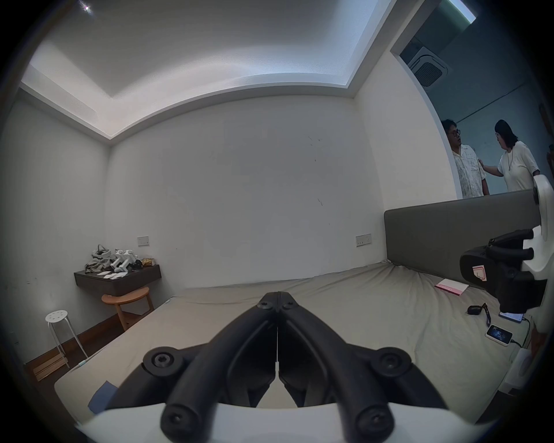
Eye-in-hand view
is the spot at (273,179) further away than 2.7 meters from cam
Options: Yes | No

No

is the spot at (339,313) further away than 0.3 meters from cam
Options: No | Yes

Yes

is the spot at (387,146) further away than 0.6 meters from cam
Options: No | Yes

Yes

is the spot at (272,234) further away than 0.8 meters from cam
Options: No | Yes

Yes

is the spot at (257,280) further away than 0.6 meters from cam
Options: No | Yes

Yes

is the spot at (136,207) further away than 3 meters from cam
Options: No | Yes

No

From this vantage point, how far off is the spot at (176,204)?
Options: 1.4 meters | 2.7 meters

1.4 meters

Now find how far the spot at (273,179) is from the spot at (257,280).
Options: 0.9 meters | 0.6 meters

0.9 meters

